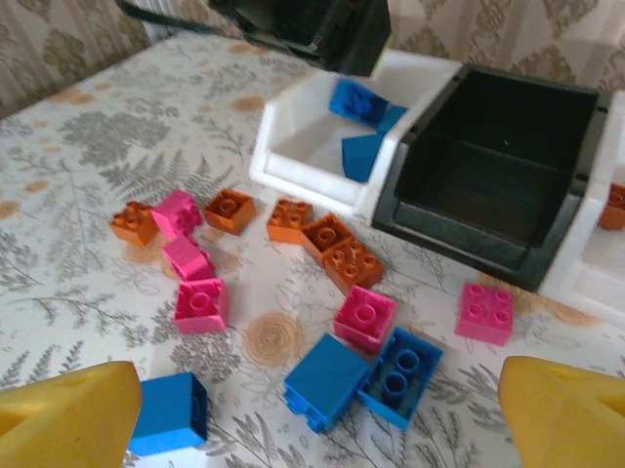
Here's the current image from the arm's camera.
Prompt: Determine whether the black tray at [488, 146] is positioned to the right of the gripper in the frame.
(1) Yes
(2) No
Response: 1

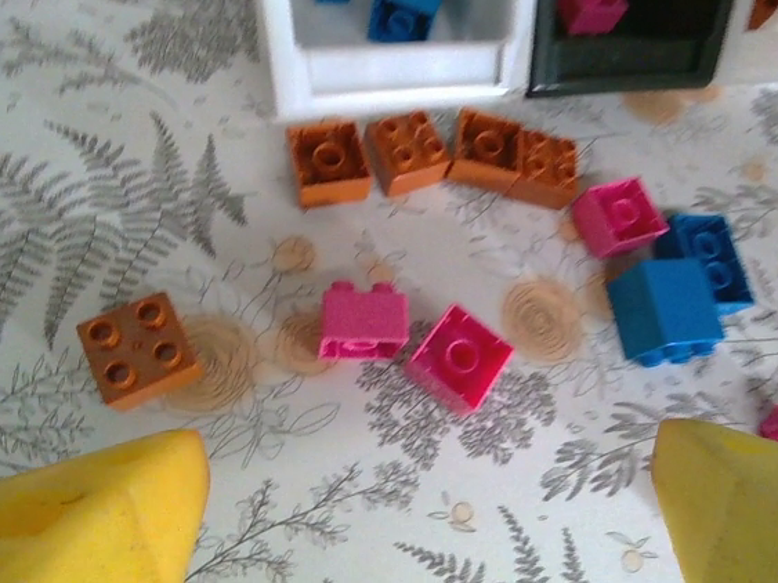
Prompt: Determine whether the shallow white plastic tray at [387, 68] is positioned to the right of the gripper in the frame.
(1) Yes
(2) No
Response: 2

